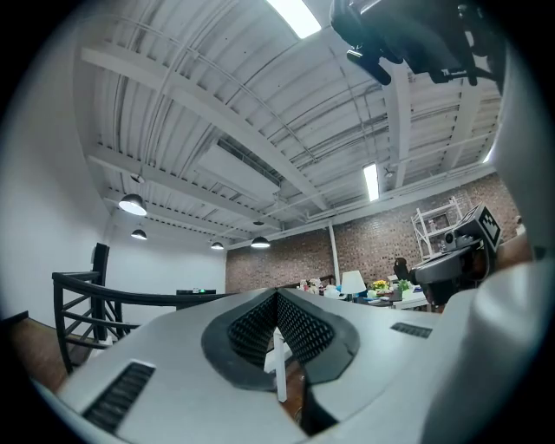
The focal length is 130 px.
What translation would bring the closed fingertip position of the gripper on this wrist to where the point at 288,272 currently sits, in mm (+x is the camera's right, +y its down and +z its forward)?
(369, 1708, 4135)

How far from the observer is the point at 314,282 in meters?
1.926

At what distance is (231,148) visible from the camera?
1696 millimetres

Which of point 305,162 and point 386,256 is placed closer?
point 305,162

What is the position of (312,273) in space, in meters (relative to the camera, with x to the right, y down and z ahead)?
(1.069, 1.599, 3.726)

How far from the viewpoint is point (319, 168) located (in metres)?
2.428

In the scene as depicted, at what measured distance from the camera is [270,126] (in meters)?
1.600

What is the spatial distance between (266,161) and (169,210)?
12.093 ft

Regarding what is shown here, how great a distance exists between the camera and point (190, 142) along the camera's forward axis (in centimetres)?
166.7

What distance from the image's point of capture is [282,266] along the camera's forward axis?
4453 millimetres

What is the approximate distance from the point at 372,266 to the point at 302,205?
8.217 feet

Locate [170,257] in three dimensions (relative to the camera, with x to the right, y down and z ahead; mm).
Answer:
(-4263, 1491, 4284)

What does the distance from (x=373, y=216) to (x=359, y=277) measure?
2.923 m

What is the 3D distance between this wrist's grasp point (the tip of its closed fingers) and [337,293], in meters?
1.654

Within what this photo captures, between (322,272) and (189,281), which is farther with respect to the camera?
(189,281)

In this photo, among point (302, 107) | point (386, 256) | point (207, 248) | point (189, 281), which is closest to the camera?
point (302, 107)

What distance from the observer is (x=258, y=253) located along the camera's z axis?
5.301 meters

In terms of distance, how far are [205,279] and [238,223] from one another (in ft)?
10.311

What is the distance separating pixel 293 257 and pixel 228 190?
2915 millimetres

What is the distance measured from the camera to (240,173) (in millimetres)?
1994

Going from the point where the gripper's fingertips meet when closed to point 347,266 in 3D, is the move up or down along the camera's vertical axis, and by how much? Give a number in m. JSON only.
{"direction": "down", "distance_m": 1.175}

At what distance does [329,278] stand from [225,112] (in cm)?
401.6

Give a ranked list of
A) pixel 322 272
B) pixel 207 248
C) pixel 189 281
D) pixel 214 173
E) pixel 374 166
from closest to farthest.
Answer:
pixel 374 166 < pixel 214 173 < pixel 322 272 < pixel 189 281 < pixel 207 248

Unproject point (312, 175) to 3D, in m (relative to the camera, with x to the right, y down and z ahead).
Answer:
(0.744, -0.951, 2.620)

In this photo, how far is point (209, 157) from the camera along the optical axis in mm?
1617

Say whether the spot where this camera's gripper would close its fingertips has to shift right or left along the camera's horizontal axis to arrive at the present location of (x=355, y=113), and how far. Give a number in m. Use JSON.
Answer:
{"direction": "right", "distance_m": 1.083}

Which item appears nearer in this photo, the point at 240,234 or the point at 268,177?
the point at 268,177
